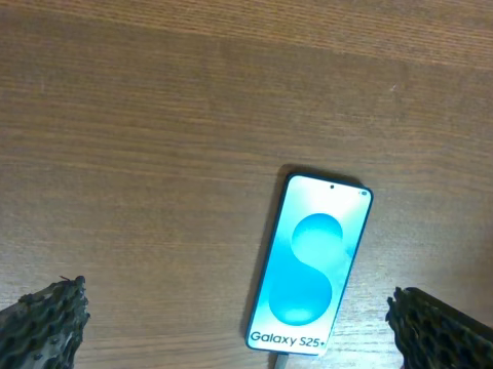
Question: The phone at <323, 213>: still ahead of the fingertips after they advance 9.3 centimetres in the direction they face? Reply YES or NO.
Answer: YES

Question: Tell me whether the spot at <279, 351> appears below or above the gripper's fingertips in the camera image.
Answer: below

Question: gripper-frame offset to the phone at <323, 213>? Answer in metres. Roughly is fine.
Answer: 0.06 metres to the right, 0.07 metres down, 0.16 metres forward

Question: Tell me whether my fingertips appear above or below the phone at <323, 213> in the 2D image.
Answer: below

